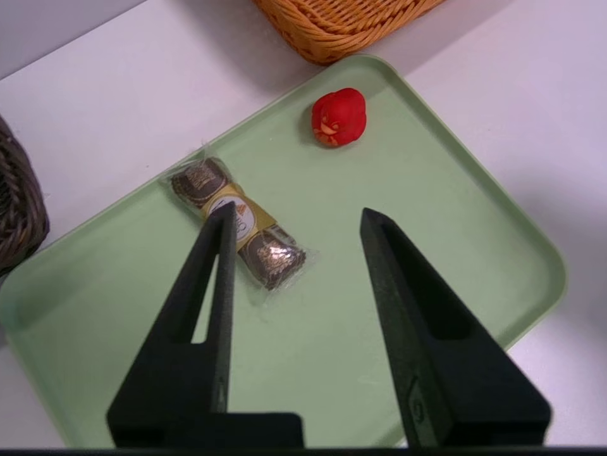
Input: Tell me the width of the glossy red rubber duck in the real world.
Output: 4 cm
